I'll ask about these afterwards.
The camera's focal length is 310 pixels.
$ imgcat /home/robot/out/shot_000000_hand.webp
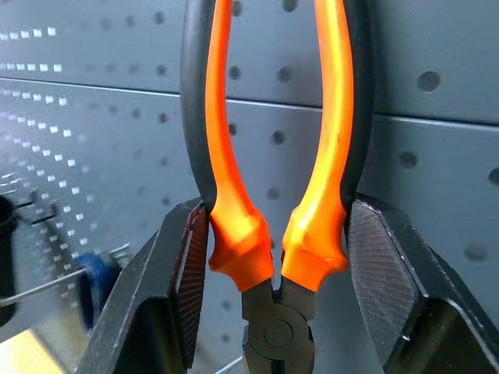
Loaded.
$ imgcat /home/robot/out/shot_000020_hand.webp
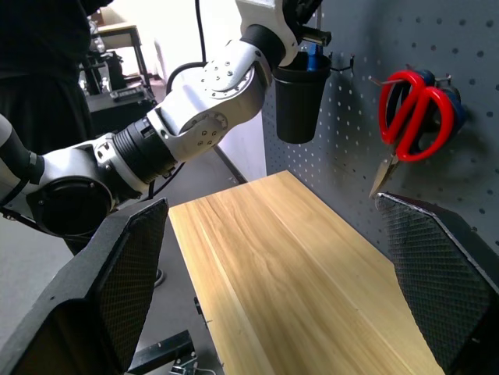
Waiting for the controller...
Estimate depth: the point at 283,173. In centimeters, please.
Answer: About 73.0 centimetres.
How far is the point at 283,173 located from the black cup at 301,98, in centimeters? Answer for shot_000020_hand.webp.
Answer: About 32.2 centimetres.
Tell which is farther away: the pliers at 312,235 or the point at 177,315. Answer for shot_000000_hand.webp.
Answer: The pliers at 312,235.
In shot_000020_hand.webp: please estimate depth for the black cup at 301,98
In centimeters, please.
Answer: About 42.2 centimetres.
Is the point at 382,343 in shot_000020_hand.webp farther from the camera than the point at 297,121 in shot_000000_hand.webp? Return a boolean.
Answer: True
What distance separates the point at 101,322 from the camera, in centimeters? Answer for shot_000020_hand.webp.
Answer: About 6.1 centimetres.
